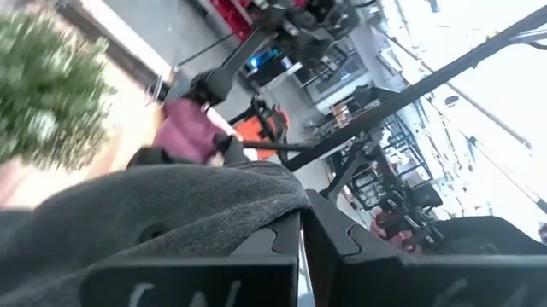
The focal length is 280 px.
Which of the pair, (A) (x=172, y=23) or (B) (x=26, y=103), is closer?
(B) (x=26, y=103)

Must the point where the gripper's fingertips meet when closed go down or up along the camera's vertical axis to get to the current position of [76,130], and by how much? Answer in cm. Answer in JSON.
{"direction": "up", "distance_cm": 4.7}

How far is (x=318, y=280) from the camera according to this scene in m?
0.079

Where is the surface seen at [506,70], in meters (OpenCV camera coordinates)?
(3.104, -1.156, 3.681)

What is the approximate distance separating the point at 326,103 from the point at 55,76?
600.4 centimetres

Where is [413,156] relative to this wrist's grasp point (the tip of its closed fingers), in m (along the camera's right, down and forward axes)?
(2.687, -0.011, 5.294)

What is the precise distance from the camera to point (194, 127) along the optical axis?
0.701m

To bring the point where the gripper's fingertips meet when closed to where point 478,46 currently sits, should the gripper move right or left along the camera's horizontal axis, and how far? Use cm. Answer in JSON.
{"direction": "right", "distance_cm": 51.8}

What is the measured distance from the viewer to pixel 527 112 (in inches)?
140.78

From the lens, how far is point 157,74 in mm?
768

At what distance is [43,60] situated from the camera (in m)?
0.246

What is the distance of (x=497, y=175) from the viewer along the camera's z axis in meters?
4.338

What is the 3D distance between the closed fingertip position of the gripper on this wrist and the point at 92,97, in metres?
0.308

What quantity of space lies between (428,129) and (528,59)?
208.3 centimetres

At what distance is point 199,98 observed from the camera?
0.758m

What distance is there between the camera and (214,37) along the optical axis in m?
4.367

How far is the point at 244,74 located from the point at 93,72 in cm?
450.6

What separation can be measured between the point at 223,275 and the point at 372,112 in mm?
856

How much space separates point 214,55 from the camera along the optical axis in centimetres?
383.5

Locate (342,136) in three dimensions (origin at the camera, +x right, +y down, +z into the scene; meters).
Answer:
(0.208, -0.063, 0.864)

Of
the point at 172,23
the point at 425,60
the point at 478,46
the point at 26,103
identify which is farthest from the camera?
the point at 425,60

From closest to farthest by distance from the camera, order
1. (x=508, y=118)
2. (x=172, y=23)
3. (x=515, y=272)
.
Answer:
(x=515, y=272) < (x=172, y=23) < (x=508, y=118)

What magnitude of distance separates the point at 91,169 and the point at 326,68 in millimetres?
435

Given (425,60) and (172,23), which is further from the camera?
(425,60)

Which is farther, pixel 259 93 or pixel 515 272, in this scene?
pixel 259 93

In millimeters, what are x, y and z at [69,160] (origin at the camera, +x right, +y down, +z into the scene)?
(-229, 5, 304)

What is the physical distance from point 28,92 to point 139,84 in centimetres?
49.0
